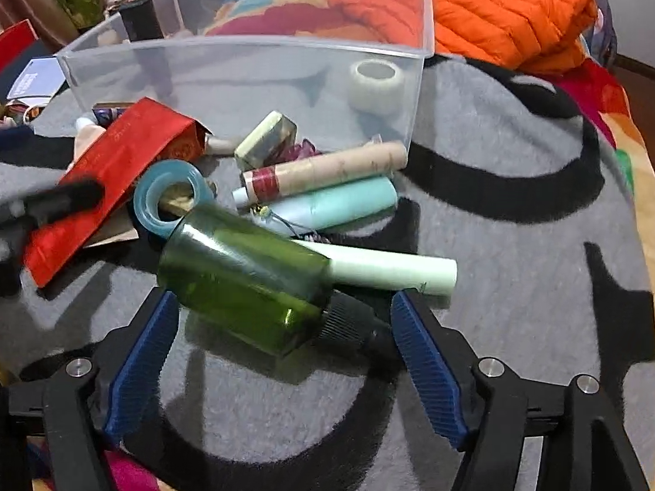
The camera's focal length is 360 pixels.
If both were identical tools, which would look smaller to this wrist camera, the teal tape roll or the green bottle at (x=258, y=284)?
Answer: the teal tape roll
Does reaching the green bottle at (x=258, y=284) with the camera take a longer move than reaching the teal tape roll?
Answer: no
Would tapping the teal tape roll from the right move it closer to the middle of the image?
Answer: no
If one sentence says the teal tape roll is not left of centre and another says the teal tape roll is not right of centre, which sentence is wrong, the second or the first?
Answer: the first
